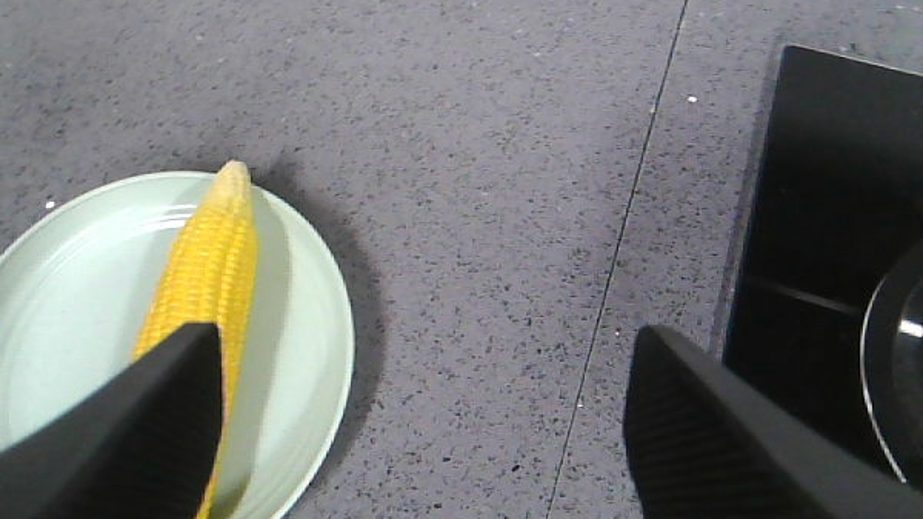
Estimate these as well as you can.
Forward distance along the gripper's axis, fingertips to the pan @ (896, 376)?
193 mm
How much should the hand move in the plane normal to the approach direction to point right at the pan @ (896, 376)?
right: 213 mm, down: 136 mm
